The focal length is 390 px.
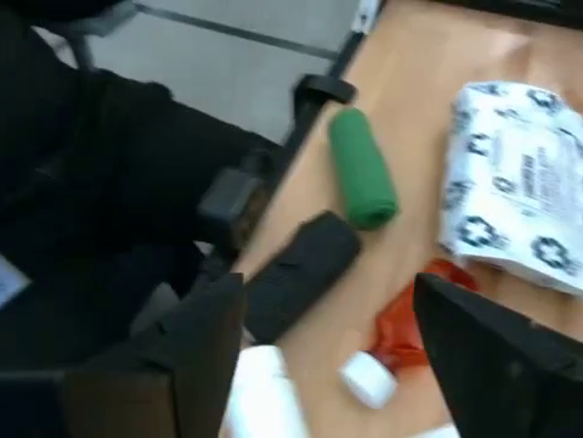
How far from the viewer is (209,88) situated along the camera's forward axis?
1616 millimetres

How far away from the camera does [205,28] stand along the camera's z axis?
6.131 feet

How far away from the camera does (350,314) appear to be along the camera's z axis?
0.273 metres

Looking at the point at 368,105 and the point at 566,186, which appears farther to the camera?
the point at 368,105

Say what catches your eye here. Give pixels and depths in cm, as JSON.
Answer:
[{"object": "white cylinder", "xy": [265, 392], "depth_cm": 20.9}, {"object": "red tube", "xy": [400, 331], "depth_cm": 23.9}]

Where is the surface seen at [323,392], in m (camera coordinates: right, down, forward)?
(0.020, 0.108, 0.244)

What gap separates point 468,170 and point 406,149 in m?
0.089

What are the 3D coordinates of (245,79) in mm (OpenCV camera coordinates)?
(-191, -581, 1642)

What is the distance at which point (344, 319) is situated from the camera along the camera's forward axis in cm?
27.0

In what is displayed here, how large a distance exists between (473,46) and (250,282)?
0.391m

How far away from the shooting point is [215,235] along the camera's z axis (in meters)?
0.276

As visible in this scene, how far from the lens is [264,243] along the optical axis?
0.999 ft

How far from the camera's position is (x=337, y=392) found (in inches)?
9.61

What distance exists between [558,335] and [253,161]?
251 millimetres

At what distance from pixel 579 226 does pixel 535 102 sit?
0.386 feet

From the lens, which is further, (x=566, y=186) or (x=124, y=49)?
(x=124, y=49)

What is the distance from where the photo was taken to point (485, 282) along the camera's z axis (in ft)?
0.936

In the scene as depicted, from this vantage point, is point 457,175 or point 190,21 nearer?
point 457,175
